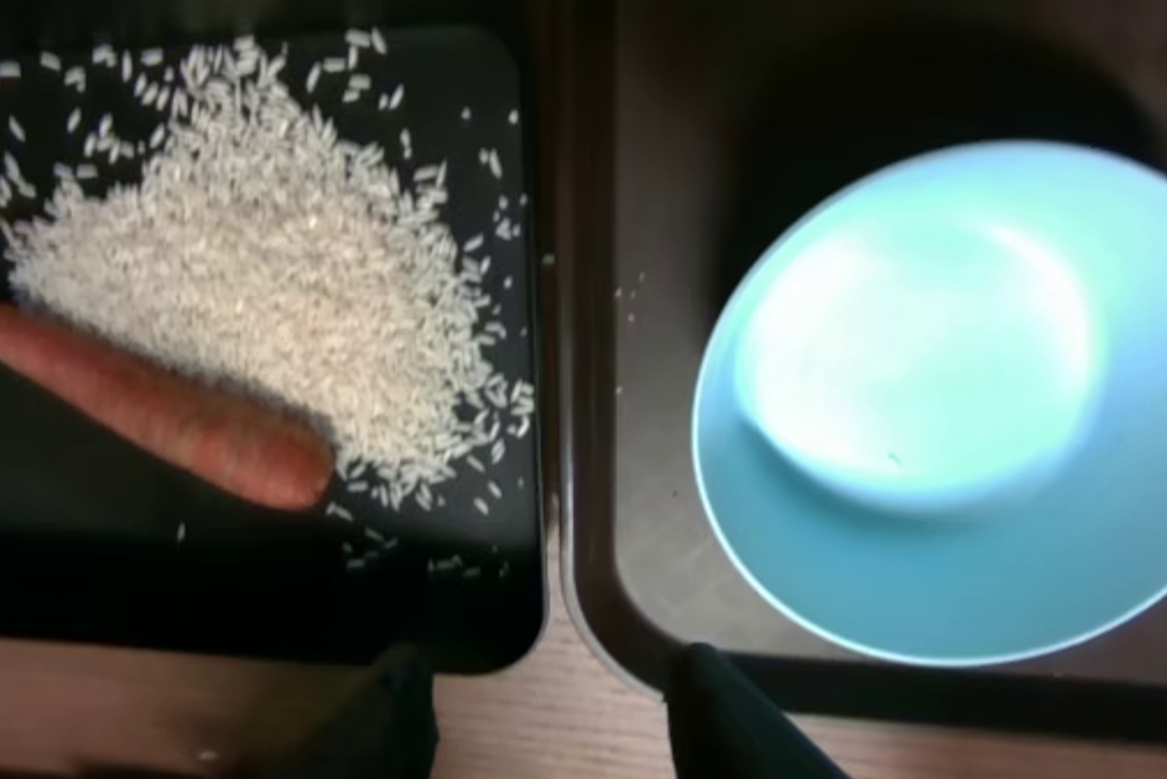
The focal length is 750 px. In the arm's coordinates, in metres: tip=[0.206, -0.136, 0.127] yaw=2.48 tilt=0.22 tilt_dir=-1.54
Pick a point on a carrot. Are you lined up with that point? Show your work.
Carrot: at (246, 447)
Where the gripper would land: (603, 408)
Error right in the picture ≈ -0.103 m
Error up in the picture ≈ -0.013 m
Picture right, in the arm's axes = (cos(yaw), sin(yaw)) = (cos(2.48), sin(2.48)) = (-0.789, 0.614)
Picture up, in the arm's axes = (-sin(yaw), cos(yaw)) = (-0.614, -0.789)
Move = error right * picture right + error up * picture up = -0.103 * (-0.789, 0.614) + (-0.013) * (-0.614, -0.789) = (0.089, -0.053) m
Goal = tip + move = (0.206, -0.136) + (0.089, -0.053) = (0.295, -0.189) m
Distance to move = sqrt(0.089^2 + (-0.053)^2) = 0.104 m
Lined up (within 0.02 m)? 0.104 >= 0.02, so no
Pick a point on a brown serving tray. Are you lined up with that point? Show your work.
Brown serving tray: at (738, 102)
Where the gripper would land: (603, 408)
Error right in the picture ≈ 0.032 m
Error up in the picture ≈ 0.083 m
Picture right, in the arm's axes = (cos(yaw), sin(yaw)) = (cos(2.48), sin(2.48)) = (-0.789, 0.614)
Picture up, in the arm's axes = (-sin(yaw), cos(yaw)) = (-0.614, -0.789)
Move = error right * picture right + error up * picture up = 0.032 * (-0.789, 0.614) + 0.083 * (-0.614, -0.789) = (-0.076, -0.046) m
Goal = tip + move = (0.206, -0.136) + (-0.076, -0.046) = (0.130, -0.182) m
Distance to move = sqrt((-0.076)^2 + (-0.046)^2) = 0.089 m
Lined up (within 0.02 m)? 0.089 >= 0.02, so no
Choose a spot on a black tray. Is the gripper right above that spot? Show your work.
Black tray: at (61, 565)
Where the gripper would land: (603, 408)
Error right in the picture ≈ -0.197 m
Error up in the picture ≈ -0.074 m
Picture right, in the arm's axes = (cos(yaw), sin(yaw)) = (cos(2.48), sin(2.48)) = (-0.789, 0.614)
Picture up, in the arm's axes = (-sin(yaw), cos(yaw)) = (-0.614, -0.789)
Move = error right * picture right + error up * picture up = -0.197 * (-0.789, 0.614) + (-0.074) * (-0.614, -0.789) = (0.201, -0.063) m
Goal = tip + move = (0.206, -0.136) + (0.201, -0.063) = (0.407, -0.199) m
Distance to move = sqrt(0.201^2 + (-0.063)^2) = 0.211 m
Lined up (within 0.02 m)? 0.211 >= 0.02, so no
